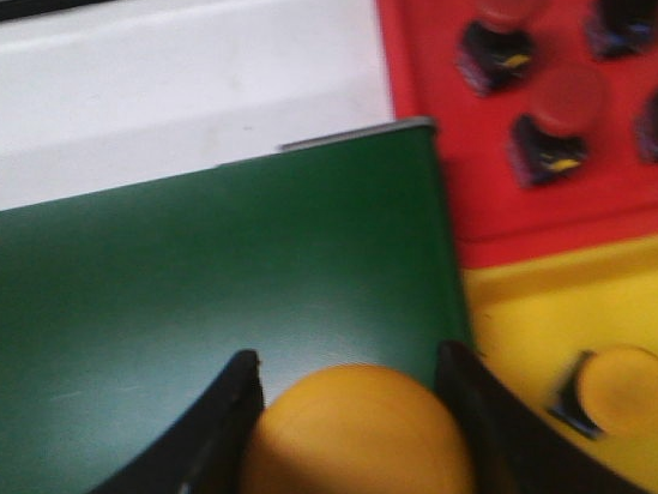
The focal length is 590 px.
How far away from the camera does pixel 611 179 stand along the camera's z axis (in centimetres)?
34.1

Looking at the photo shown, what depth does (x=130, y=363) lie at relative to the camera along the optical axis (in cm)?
27.5

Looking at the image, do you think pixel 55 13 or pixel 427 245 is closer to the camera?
pixel 427 245

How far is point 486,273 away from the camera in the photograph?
0.999ft

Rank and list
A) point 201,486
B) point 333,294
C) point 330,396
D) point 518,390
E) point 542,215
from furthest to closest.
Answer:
point 542,215 > point 518,390 > point 333,294 > point 330,396 > point 201,486

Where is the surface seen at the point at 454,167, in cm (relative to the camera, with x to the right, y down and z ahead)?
(7.6, -4.8, 35.4)

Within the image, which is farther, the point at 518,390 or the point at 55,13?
the point at 55,13

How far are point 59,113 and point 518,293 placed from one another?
315mm

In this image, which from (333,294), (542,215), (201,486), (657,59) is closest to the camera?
(201,486)

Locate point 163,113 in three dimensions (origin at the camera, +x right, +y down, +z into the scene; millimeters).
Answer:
(-109, -88, 391)

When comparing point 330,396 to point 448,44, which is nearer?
point 330,396

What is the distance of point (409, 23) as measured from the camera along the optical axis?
385 millimetres

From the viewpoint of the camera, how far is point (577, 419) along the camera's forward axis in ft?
0.95

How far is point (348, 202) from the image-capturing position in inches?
11.17

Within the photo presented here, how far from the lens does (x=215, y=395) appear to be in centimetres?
9.7

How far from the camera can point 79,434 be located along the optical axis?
0.885ft

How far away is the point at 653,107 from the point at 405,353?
0.20 metres

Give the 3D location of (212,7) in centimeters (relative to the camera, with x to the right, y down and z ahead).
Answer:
(-8.0, -16.6, 41.0)

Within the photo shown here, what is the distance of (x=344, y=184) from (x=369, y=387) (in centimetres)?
19.7

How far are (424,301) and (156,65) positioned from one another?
25.6 centimetres

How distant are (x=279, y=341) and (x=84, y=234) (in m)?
0.11

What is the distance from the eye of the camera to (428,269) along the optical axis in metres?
0.27

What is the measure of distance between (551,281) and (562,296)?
0.02m
